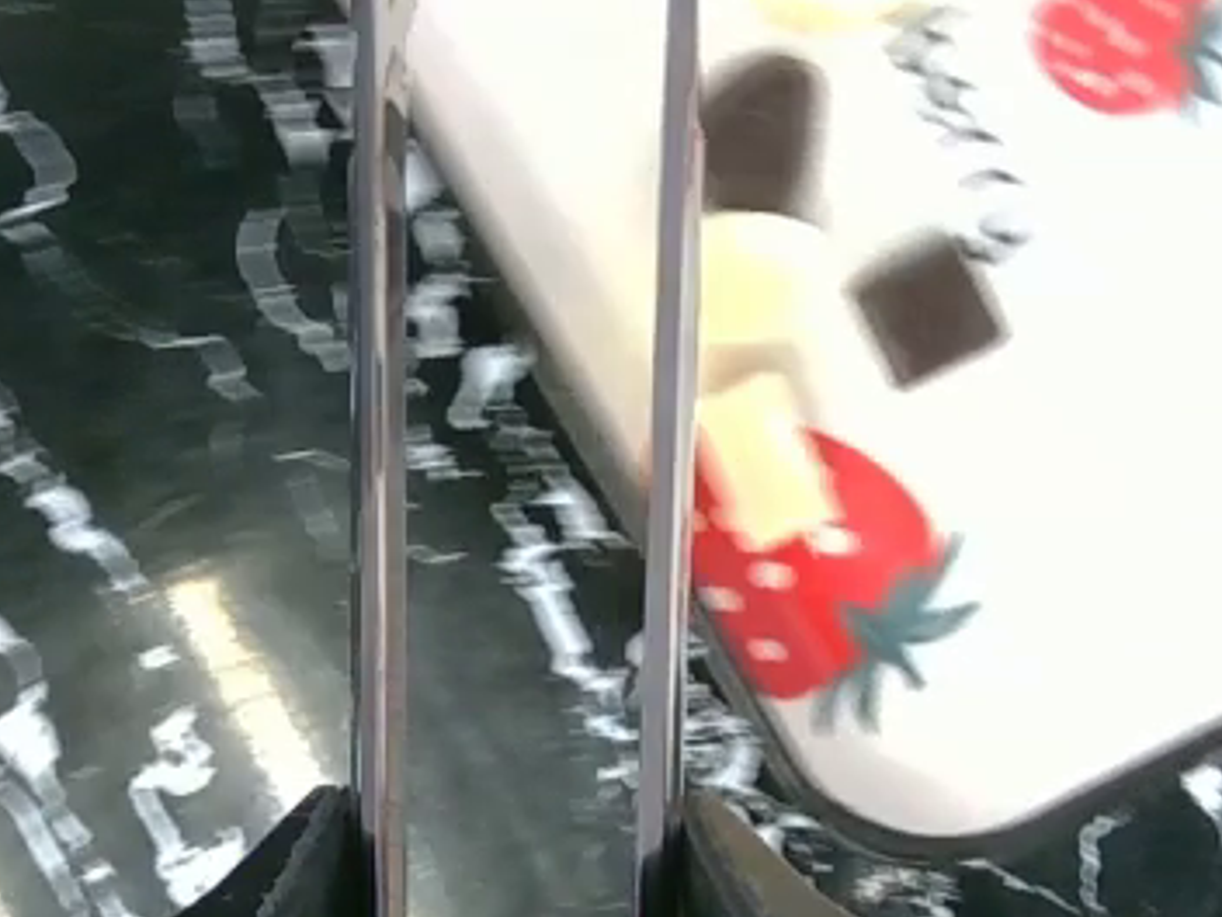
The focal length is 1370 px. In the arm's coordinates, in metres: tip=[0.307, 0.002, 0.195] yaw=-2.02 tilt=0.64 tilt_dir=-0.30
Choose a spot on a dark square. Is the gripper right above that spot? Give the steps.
Dark square: at (925, 307)
Going straight down, the gripper lands at: (607, 538)
Gap right in the picture ≈ 0.071 m
Gap up in the picture ≈ 0.054 m
Picture right, in the arm's axes = (cos(yaw), sin(yaw)) = (cos(-2.02), sin(-2.02)) = (-0.434, -0.901)
Picture up, in the arm's axes = (-sin(yaw), cos(yaw)) = (0.901, -0.434)
Move = gap right × picture right + gap up × picture up = 0.071 × (-0.434, -0.901) + 0.054 × (0.901, -0.434) = (0.018, -0.087) m
New position = tip + move = (0.307, 0.002) + (0.018, -0.087) = (0.325, -0.085) m
Length of the move = √(0.018² + (-0.087)²) = 0.089 m
Lined up (within 0.02 m)? 0.089 ≥ 0.02, so no
